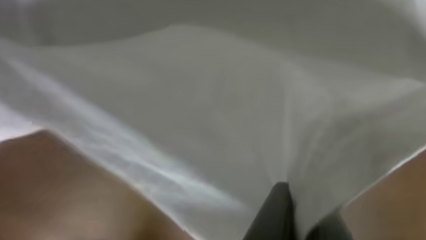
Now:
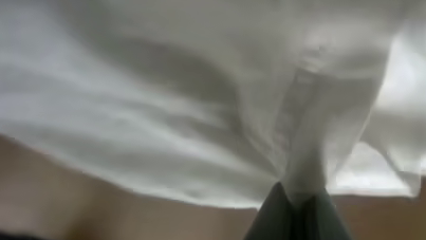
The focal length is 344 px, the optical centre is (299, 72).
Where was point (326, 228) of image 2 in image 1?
on the gripper
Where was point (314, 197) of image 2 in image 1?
on the gripper
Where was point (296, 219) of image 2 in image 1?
on the gripper
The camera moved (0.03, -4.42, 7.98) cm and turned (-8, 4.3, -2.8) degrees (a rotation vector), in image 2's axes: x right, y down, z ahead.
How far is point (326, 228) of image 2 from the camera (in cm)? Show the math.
Same point in image 1: it moves with the camera, so can't triangulate
Estimated depth: about 6.6 cm
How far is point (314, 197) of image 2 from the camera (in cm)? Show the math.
Same point in image 1: it moves with the camera, so can't triangulate
Estimated depth: about 8.1 cm
